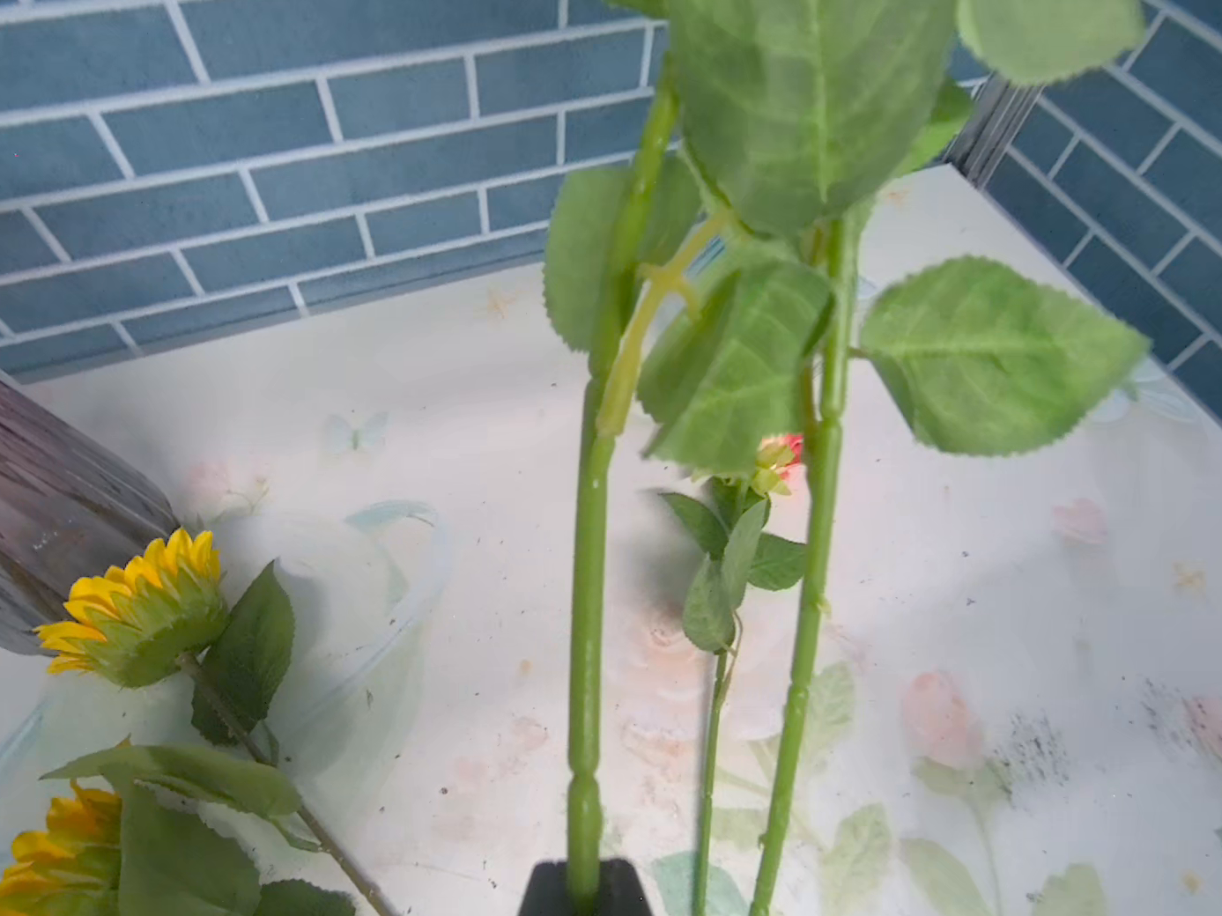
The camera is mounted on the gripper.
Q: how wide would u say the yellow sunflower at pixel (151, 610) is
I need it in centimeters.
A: about 5.5 cm
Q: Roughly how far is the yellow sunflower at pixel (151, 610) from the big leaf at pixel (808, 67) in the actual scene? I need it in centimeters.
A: about 31.9 cm
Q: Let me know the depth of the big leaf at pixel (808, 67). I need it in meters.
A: about 0.069 m
